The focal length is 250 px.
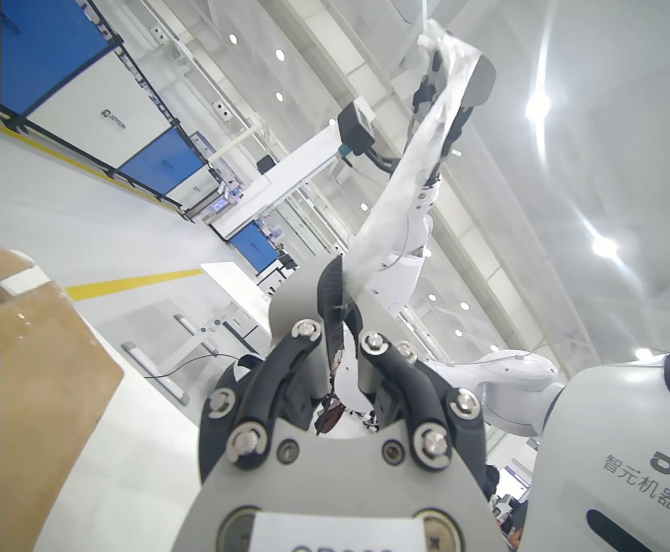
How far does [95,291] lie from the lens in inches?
59.09

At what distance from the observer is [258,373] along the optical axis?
0.078m

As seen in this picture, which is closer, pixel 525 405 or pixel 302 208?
pixel 525 405

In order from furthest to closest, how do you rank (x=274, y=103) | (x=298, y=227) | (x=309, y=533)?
1. (x=298, y=227)
2. (x=274, y=103)
3. (x=309, y=533)

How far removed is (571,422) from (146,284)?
2.682m

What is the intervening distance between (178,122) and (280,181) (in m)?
3.153

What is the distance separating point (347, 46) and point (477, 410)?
6.964 metres

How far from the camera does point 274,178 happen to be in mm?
6201

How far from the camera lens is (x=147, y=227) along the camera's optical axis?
3038 millimetres

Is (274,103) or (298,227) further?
(298,227)

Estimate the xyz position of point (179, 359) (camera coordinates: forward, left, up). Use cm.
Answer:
(143.9, 95.8, -49.2)

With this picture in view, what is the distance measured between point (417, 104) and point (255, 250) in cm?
684.4

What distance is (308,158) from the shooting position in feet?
20.399

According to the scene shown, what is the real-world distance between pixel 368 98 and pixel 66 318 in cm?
646.8

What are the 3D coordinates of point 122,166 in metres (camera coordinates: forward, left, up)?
(3.070, 2.842, 1.422)

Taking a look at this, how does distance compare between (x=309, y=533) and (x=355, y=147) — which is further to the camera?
(x=355, y=147)

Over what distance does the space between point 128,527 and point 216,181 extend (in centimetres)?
582.0

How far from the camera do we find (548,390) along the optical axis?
1.213 feet

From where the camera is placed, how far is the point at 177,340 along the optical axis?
188.1 cm

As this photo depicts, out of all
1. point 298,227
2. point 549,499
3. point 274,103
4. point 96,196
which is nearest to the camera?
point 549,499

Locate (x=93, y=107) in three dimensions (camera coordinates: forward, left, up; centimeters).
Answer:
(217.0, 237.2, 160.7)

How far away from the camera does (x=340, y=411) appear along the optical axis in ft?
8.226

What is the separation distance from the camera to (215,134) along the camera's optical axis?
5.718 metres
